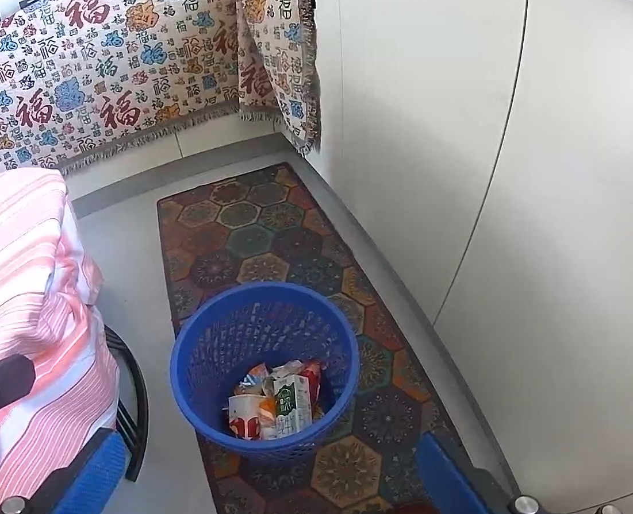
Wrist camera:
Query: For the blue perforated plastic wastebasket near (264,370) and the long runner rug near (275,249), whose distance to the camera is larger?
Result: the long runner rug
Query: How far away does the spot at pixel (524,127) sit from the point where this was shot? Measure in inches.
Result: around 13.1 inches
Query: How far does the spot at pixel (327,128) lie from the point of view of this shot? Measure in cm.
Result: around 84.1 centimeters
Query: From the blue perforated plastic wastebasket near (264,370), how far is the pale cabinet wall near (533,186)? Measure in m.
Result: around 0.543 meters
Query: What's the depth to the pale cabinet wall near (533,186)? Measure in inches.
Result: around 13.7 inches
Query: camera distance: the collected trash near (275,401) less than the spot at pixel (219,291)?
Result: yes
